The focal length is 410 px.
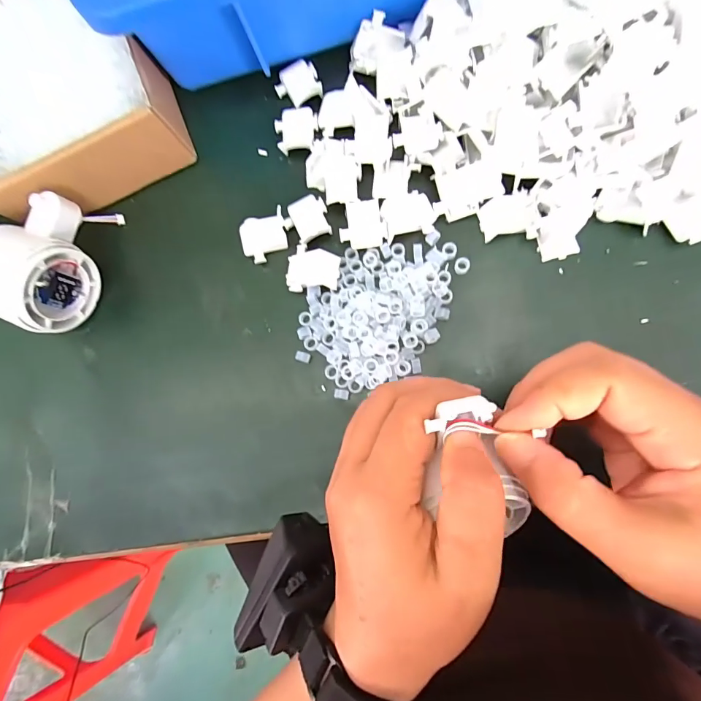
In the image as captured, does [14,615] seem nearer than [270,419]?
No

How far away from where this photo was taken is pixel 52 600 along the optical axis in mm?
654

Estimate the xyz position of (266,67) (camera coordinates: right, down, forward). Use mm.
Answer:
(-55, -185, 266)

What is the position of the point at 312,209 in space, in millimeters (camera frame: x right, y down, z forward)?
(-24, -92, 263)

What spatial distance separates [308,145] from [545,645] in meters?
0.38

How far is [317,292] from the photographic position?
25.7 centimetres

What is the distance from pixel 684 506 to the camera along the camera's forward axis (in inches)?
5.61

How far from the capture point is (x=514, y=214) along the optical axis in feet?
0.81

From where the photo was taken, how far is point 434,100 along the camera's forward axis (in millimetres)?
244

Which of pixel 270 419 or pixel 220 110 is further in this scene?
pixel 220 110

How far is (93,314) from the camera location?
0.29m

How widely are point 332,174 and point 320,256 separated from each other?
2.07 inches

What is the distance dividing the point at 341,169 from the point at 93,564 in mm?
814

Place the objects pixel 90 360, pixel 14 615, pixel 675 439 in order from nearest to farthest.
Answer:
pixel 675 439
pixel 90 360
pixel 14 615

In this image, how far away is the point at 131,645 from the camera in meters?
0.88

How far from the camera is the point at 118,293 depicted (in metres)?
0.30

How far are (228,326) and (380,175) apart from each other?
13.9cm

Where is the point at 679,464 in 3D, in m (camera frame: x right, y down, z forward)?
(0.114, 0.040, 0.141)

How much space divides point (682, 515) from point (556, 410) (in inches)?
2.07

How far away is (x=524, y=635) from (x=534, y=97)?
1.163 ft

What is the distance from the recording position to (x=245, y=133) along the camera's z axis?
0.29 metres

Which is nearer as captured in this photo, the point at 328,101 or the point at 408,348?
the point at 408,348

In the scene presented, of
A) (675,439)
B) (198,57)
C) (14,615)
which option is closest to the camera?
(675,439)
